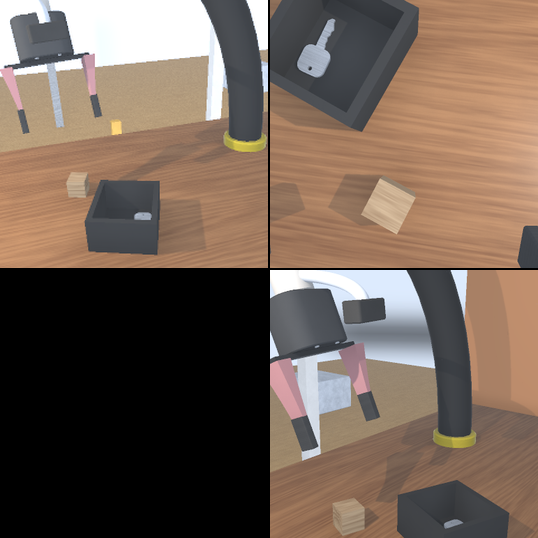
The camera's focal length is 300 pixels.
I want to know how far the bin @ (346, 45) is from the camera. Report lengths in centimetres. Return JSON. -> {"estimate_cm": 26.7}
What distance separates the key @ (317, 54) from the camera in centimetres? Return JSON. -> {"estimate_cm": 26.4}
What's the z-distance of the cube @ (389, 204) from the camera in centimetres? Return JSON. -> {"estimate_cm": 23.1}
camera to the spot at (328, 222) distance pls
Report lengths in centimetres. Return JSON. -> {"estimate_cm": 26.2}
Between the key @ (317, 54) and the cube @ (389, 204), what's the distance in centimetres? Return JSON. -> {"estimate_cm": 14.5}
